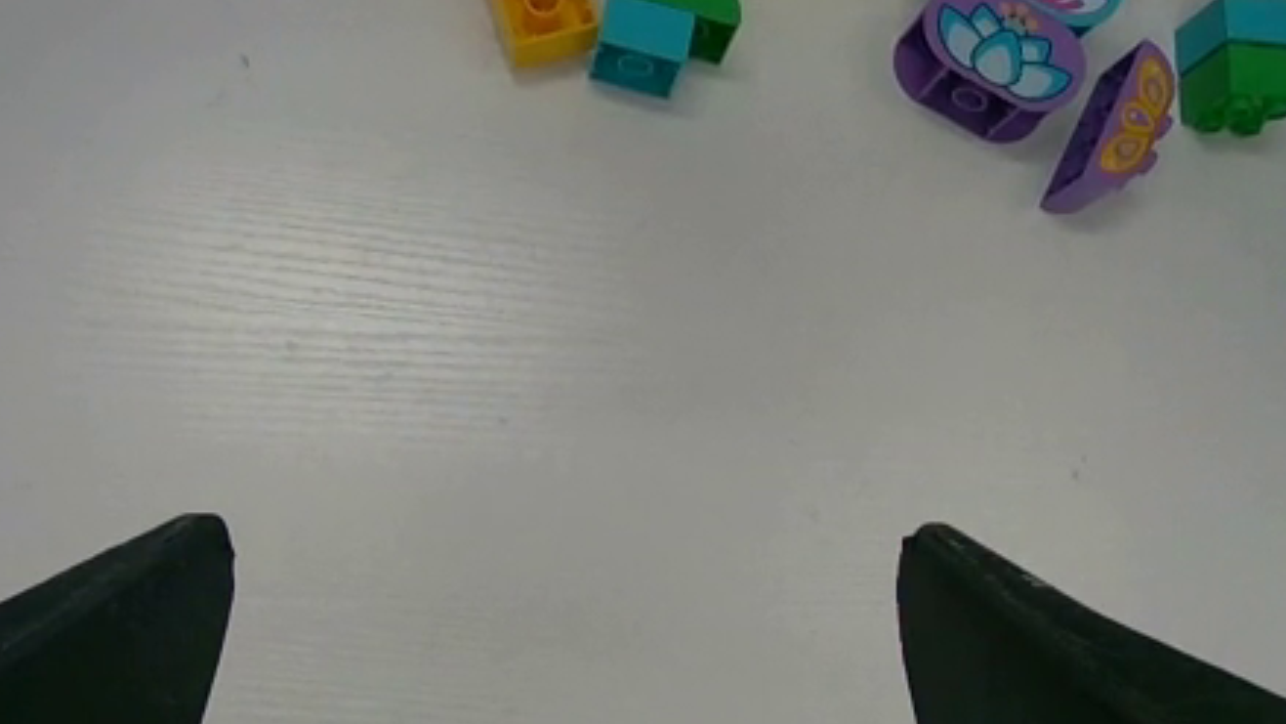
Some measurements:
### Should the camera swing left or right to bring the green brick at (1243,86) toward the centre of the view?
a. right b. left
a

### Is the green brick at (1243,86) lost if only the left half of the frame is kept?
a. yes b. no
a

